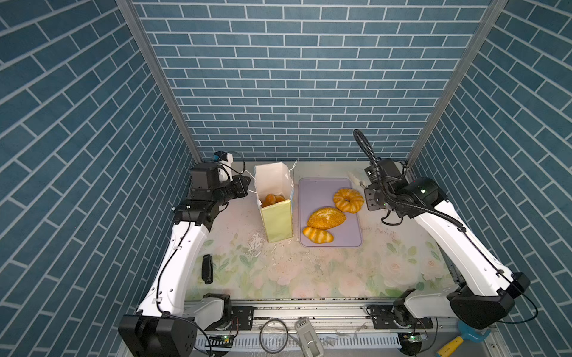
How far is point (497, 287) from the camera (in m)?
0.387
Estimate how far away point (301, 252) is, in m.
0.910
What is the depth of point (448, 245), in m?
0.430
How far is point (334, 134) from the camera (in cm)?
113.8
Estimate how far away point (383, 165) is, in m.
0.508
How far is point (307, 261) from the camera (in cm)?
88.8
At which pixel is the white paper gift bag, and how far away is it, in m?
(271, 178), 0.886 m
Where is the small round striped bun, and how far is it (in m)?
(273, 198), 0.982 m
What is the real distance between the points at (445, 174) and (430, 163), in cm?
12.9
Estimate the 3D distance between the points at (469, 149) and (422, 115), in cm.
29.6
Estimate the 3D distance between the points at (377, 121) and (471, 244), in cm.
79.2
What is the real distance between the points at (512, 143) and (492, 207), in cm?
22.0
